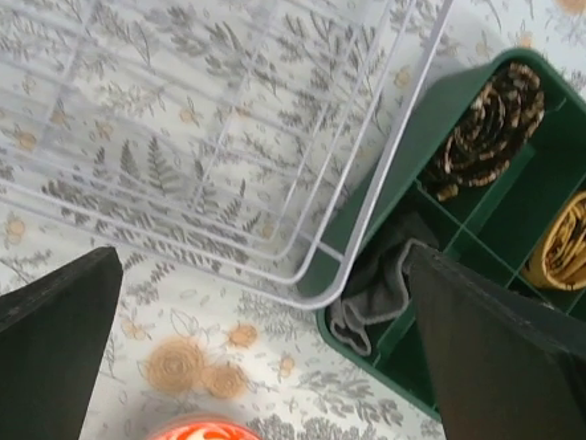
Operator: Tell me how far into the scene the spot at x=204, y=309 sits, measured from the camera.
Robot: 39.6 centimetres
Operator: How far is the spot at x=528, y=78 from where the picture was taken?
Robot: 36.0 centimetres
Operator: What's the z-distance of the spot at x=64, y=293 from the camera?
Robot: 10.8 centimetres
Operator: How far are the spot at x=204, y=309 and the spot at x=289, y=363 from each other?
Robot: 8.4 centimetres
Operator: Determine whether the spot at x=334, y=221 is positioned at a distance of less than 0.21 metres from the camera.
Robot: No
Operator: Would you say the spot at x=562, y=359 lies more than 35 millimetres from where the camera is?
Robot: Yes
